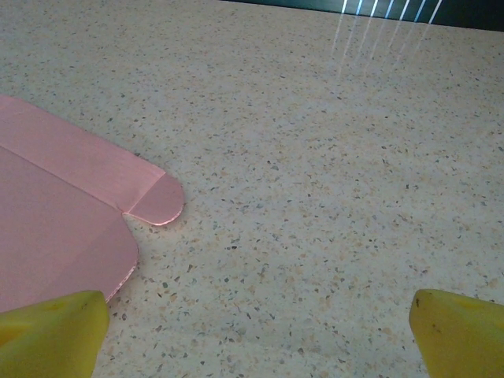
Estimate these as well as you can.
<question>how far do the fingers have to go forward to get to the paper box at pixel [63, 213]
Options: 9.6 centimetres | 20.4 centimetres</question>
<answer>9.6 centimetres</answer>
<question>Please say whether the paper box at pixel [63, 213] lies to the right of the robot's hand.
Options: Yes | No</question>
<answer>No</answer>
